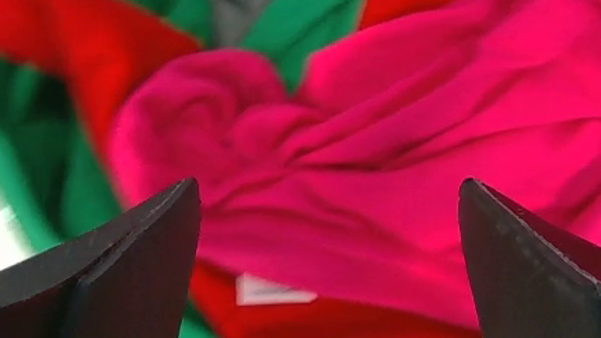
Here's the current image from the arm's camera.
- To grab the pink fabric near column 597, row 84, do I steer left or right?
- right
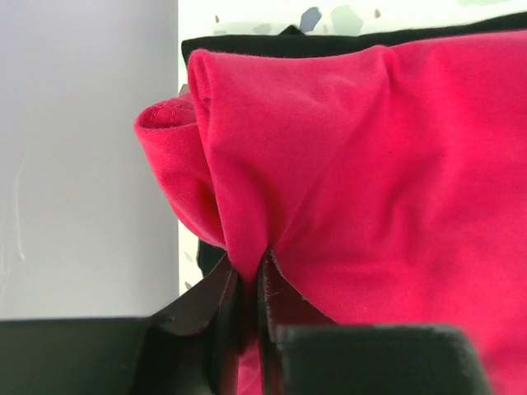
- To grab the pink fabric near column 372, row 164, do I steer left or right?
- right
